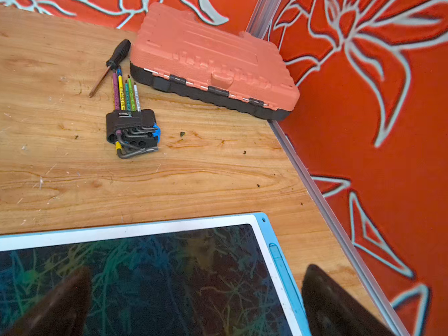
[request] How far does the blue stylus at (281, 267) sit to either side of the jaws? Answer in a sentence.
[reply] Lining my fingers up with the blue stylus at (281, 267) takes a sideways move of 3.1 inches right.
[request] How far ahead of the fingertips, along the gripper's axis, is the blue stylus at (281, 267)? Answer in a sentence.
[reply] Along where the gripper points, the separation between its tips and the blue stylus at (281, 267) is 3.3 inches.
